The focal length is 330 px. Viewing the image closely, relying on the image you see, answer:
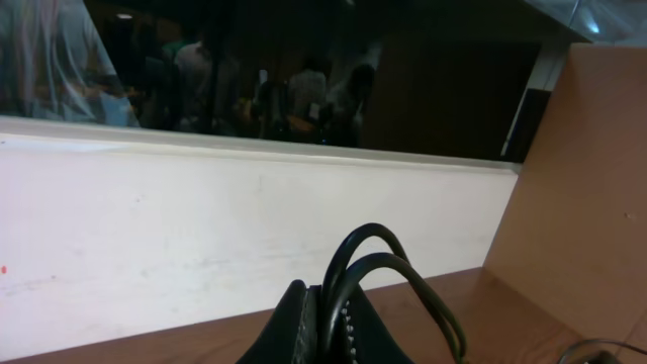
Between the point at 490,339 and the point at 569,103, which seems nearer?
the point at 490,339

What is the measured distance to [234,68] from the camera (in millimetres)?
605

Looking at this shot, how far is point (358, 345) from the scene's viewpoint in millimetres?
62

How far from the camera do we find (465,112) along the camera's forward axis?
951 millimetres

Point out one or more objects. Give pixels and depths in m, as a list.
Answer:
- cardboard-coloured panel [596,182]: 0.892 m

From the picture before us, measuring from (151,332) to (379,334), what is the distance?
69.5 centimetres

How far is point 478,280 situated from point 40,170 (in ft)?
3.77

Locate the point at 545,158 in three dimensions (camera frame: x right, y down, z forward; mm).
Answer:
(676, -74, 1002)

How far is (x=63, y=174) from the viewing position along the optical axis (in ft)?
1.50

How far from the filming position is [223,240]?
2.034ft

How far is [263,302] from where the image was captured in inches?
28.53

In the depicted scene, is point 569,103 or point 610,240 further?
point 569,103

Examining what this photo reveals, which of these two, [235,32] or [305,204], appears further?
[305,204]

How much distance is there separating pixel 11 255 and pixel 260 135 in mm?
427

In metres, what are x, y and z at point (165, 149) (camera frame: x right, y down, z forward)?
(-0.251, -0.052, 0.512)

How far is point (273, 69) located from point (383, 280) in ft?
2.06

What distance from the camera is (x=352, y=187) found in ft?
2.41

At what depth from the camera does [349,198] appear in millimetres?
740
